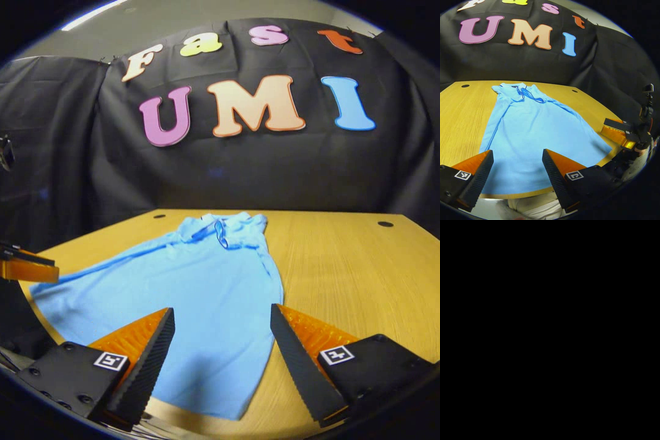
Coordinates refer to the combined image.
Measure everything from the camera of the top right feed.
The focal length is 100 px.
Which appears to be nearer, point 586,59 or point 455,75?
point 455,75

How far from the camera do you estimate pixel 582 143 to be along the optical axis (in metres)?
0.258

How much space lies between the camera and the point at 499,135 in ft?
0.669

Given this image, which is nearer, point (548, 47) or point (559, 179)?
point (559, 179)

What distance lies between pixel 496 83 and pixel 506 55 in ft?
0.792

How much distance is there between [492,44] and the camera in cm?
42.2

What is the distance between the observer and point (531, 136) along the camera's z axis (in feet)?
0.780

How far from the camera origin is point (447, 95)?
281 millimetres

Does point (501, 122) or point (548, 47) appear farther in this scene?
point (548, 47)

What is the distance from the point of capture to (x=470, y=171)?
5.4cm

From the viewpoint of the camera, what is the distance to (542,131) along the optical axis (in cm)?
26.2

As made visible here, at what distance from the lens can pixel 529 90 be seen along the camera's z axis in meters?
0.539

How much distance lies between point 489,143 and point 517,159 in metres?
0.076

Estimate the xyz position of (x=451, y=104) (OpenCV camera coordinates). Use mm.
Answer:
(-380, -30, 239)

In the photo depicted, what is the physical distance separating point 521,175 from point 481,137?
0.454 feet

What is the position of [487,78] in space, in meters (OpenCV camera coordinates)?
(-0.433, -0.268, 0.571)

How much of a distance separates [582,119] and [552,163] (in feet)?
0.959
